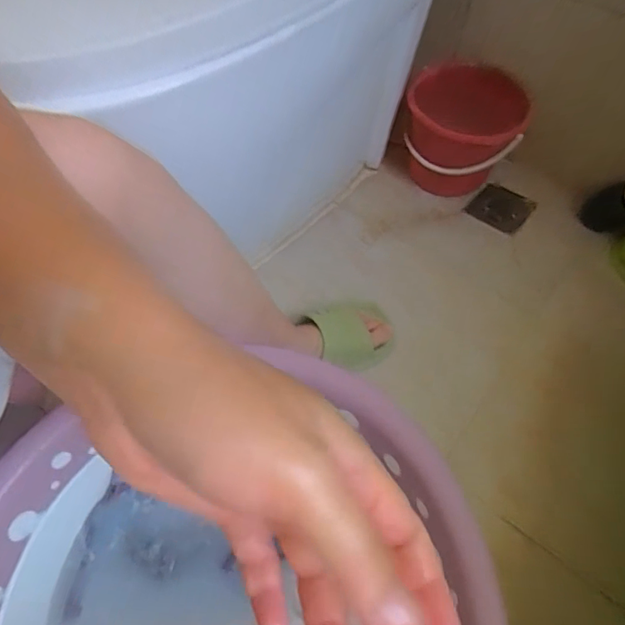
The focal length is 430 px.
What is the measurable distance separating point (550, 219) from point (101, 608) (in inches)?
35.91

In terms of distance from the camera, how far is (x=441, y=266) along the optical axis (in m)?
0.790

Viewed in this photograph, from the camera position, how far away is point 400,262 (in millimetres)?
778

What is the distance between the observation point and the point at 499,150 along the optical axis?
27.92 inches

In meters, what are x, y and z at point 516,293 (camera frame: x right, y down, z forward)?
(0.356, -0.033, 0.756)

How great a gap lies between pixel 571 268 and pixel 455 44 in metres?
0.490

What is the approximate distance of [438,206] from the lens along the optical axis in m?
0.842

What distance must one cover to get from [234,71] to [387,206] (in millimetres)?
386

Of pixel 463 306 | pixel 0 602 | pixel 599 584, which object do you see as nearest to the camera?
pixel 0 602

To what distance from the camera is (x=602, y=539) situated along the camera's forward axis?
52.9 centimetres

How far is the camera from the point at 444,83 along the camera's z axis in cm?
76.8

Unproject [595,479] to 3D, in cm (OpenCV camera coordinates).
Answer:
(36.1, 21.3, 55.2)

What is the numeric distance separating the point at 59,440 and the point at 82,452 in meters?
0.037

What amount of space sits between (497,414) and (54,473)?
1.895 feet

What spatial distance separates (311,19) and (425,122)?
333 millimetres

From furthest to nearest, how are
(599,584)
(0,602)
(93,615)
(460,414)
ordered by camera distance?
(460,414), (599,584), (93,615), (0,602)

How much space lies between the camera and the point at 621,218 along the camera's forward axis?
75.4cm

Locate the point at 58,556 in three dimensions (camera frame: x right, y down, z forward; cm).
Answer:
(-29.0, 27.9, 49.4)

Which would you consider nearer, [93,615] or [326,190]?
[93,615]

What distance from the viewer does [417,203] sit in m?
0.835

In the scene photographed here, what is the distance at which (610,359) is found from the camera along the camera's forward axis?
26.10 inches

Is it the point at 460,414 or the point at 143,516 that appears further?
the point at 460,414
